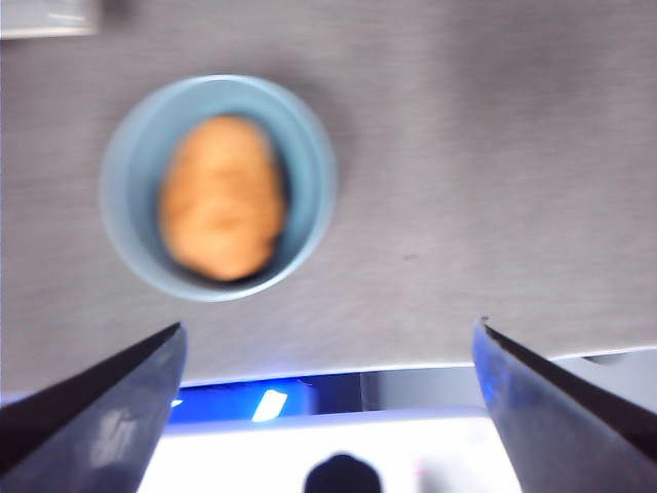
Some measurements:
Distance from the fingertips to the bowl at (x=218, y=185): 139 mm.
